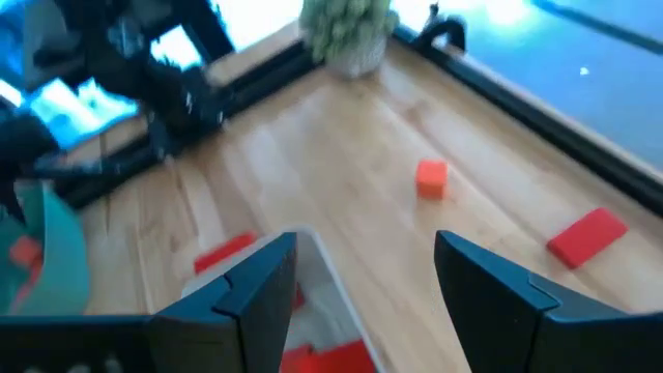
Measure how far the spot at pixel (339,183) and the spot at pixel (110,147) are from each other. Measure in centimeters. My estimate is 45.8 centimeters.
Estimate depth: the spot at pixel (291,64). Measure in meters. It's about 0.575 meters away.
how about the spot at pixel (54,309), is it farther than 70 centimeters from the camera No
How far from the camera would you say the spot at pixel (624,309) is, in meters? Maybe 0.277 meters.
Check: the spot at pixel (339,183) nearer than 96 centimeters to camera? Yes
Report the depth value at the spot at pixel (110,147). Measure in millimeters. 605 millimeters.
